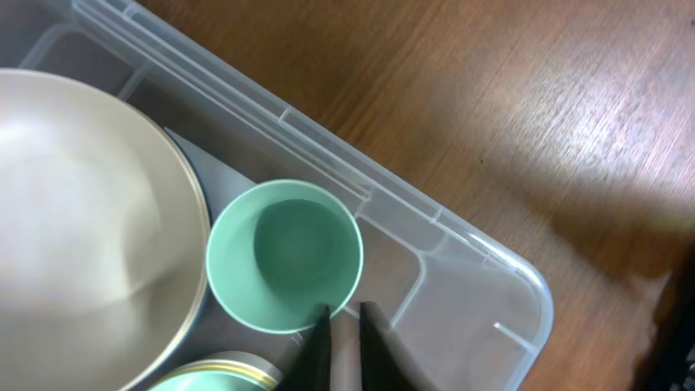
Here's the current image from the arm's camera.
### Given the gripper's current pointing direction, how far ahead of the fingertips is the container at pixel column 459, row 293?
0.156 metres

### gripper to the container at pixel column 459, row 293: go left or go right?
right

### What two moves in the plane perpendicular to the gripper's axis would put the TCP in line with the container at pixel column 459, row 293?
right 0.093 metres, then down 0.128 metres

